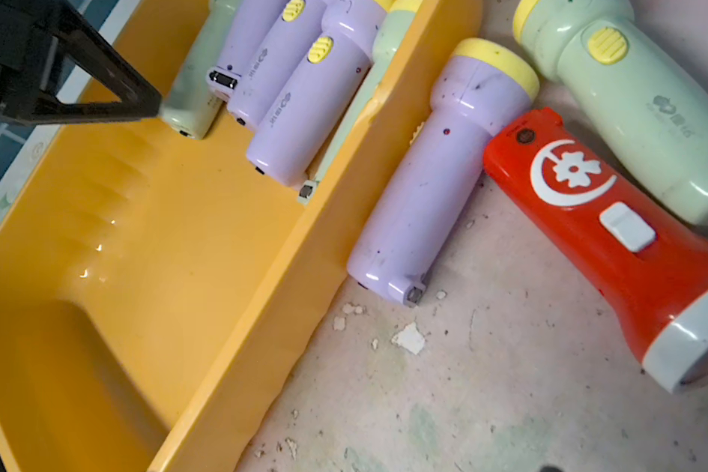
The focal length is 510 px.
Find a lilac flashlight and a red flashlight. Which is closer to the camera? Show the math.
Lilac flashlight: at (484, 94), depth: about 23.1 cm
Red flashlight: at (694, 297), depth: about 15.8 cm
Depths: 15.8 < 23.1
Answer: red flashlight
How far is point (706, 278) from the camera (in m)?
0.158
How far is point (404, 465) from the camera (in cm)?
22.7
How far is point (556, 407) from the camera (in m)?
0.206
